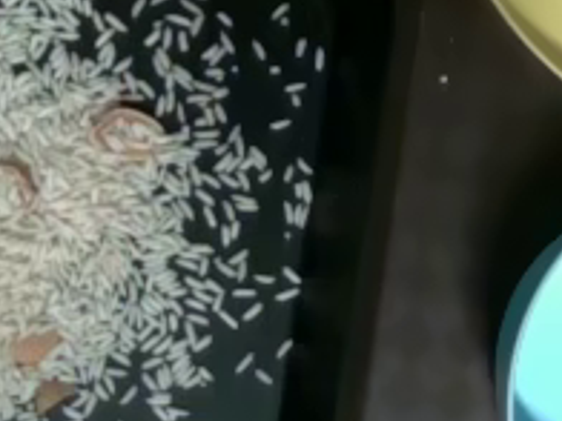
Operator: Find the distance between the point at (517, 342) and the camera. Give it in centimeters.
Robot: 23.6cm
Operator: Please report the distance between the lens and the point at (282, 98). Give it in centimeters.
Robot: 27.4cm
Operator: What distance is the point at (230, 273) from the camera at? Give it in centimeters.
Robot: 27.5cm
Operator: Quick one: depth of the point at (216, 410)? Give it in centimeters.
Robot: 27.6cm
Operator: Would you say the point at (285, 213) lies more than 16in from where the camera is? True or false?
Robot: False
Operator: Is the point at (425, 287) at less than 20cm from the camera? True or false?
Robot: False
